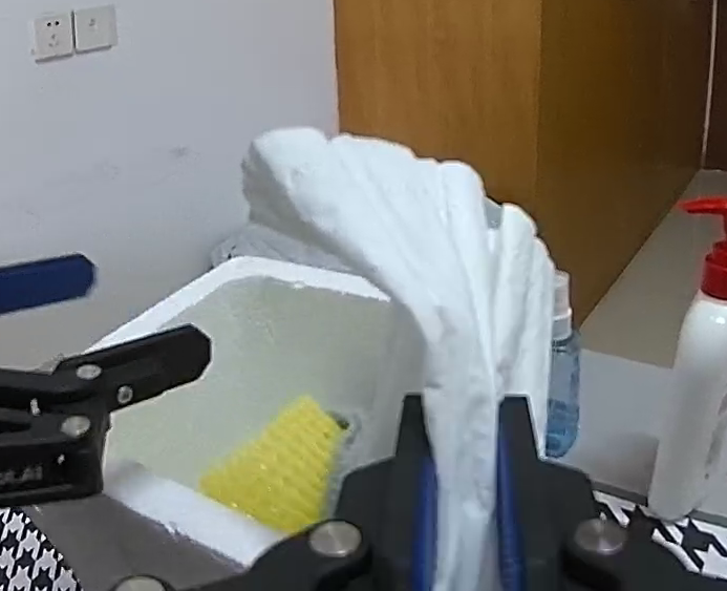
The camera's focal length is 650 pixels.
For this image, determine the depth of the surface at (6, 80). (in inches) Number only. 38.9
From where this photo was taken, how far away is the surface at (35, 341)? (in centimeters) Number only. 117.2
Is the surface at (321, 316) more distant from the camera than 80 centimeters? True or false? false
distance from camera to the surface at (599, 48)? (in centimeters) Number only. 158.4
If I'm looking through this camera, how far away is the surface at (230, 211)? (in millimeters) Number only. 1503
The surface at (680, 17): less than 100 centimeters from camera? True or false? false
